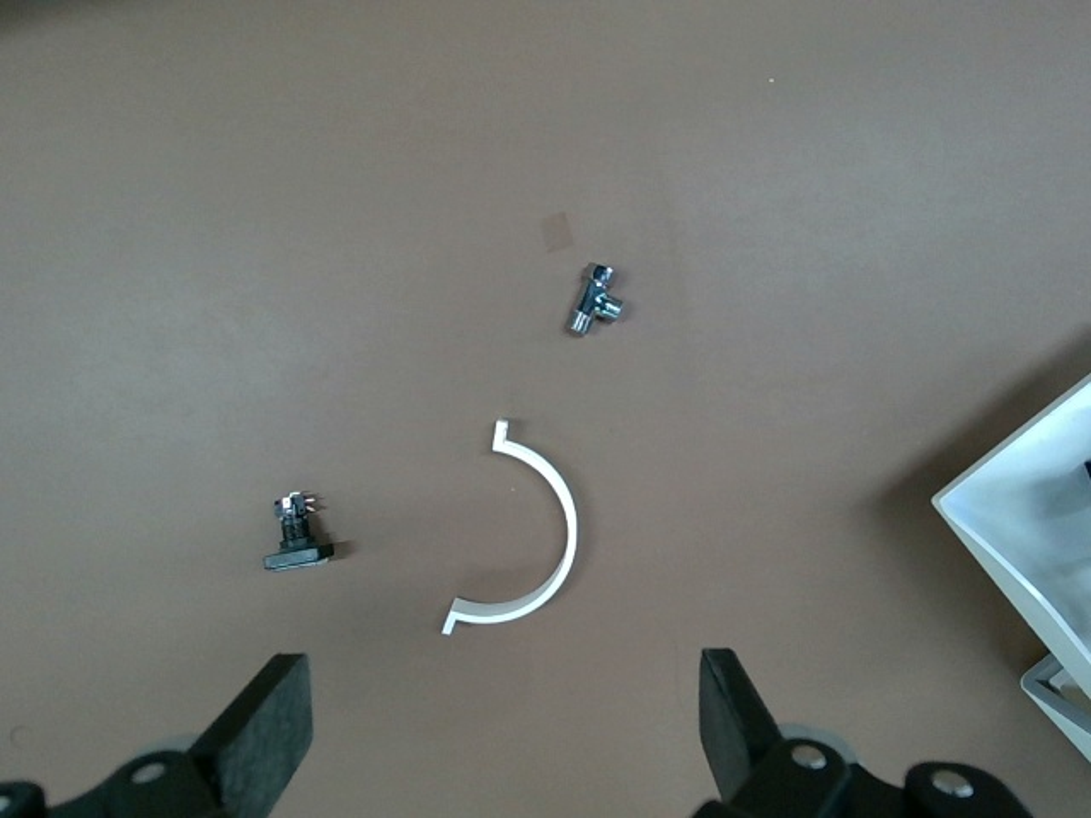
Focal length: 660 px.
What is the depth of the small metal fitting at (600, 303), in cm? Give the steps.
Physical size ≈ 3.5 cm
Endpoints: (582, 296), (621, 312)
Apparent size = sqrt((621 - 582)^2 + (312 - 296)^2) = 42 px
Distance from the camera = focal length * physical size / apparent size = 660 * 3.5 / 42 = 55.0 cm
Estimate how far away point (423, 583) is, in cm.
58.2
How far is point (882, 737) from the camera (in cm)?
58.2
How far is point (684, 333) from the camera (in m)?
0.556
